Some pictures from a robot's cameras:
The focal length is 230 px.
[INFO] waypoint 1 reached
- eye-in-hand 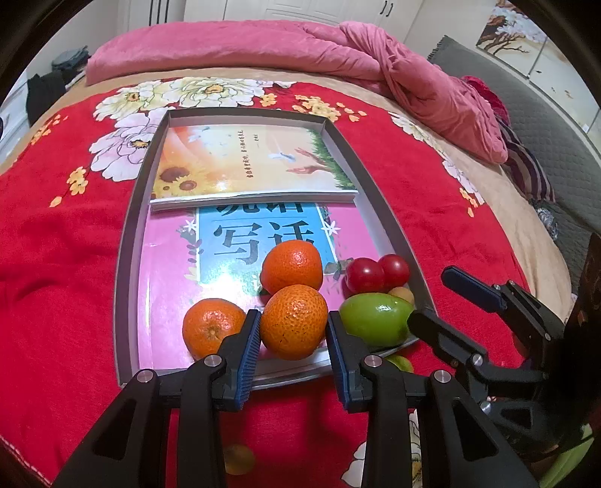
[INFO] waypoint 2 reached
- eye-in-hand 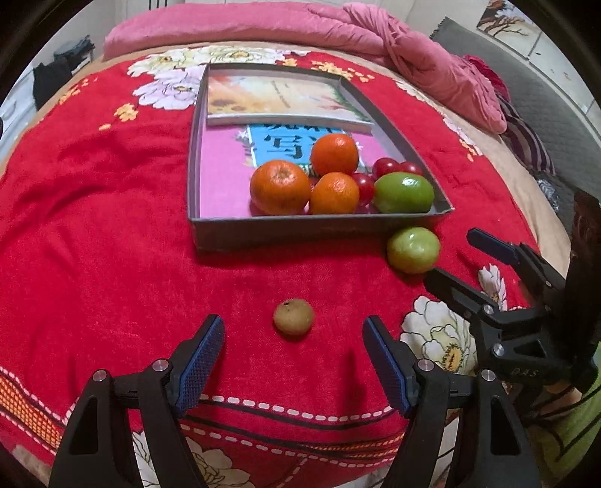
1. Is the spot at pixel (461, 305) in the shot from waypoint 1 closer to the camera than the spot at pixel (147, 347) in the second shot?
No
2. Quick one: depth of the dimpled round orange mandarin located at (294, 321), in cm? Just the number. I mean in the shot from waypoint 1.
10.0
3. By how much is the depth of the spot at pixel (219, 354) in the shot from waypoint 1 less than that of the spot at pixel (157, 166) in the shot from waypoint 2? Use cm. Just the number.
8.4
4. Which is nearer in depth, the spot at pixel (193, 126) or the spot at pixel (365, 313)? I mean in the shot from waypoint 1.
spot at pixel (365, 313)
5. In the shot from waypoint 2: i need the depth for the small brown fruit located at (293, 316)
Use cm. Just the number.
12.9
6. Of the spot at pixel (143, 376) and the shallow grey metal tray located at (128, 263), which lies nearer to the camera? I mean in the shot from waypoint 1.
spot at pixel (143, 376)
